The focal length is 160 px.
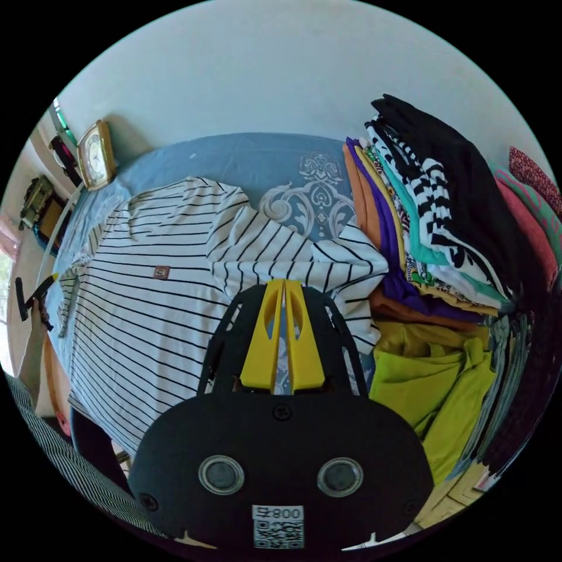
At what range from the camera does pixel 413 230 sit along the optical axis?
196 mm

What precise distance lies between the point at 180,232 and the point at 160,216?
0.130 meters

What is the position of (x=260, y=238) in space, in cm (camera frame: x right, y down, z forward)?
(-5.7, -11.5, 37.7)

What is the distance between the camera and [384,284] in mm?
255

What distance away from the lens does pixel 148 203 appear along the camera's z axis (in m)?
0.433

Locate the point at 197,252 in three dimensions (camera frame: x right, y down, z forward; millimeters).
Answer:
(-216, -88, 374)

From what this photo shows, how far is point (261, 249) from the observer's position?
0.371 meters

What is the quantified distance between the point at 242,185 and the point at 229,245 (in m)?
0.214

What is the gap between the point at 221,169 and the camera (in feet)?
1.503

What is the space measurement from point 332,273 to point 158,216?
547 mm

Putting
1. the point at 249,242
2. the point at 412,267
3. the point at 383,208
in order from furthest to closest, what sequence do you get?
the point at 249,242
the point at 383,208
the point at 412,267

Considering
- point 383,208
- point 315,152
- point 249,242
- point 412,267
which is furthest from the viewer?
point 315,152

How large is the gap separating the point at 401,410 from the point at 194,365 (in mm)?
420

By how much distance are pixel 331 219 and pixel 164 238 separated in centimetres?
46.7

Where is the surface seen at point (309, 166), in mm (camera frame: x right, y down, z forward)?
(84, -394, 453)

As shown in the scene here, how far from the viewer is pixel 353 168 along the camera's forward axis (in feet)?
1.263

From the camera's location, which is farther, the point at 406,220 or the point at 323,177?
the point at 323,177

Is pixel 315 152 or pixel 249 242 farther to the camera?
pixel 315 152

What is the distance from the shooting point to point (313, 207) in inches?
15.91

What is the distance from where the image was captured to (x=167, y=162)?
19.87 inches

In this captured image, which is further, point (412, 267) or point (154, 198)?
point (154, 198)

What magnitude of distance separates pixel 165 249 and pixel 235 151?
0.447 m

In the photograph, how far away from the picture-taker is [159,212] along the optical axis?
0.421 metres
